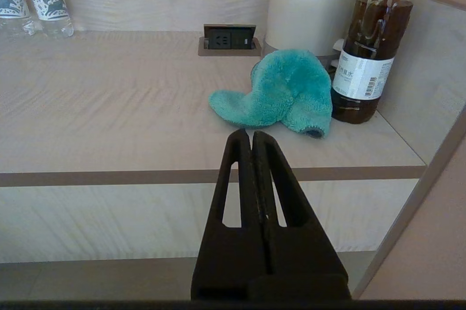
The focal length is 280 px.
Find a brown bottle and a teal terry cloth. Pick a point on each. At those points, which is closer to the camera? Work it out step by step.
Brown bottle: at (382, 10), depth ≈ 29.8 cm
Teal terry cloth: at (289, 99), depth ≈ 37.7 cm
Comparison: 29.8 < 37.7
Closer to the camera: brown bottle
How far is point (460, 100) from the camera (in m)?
0.279
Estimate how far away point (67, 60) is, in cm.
54.0
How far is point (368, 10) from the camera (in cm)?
30.6
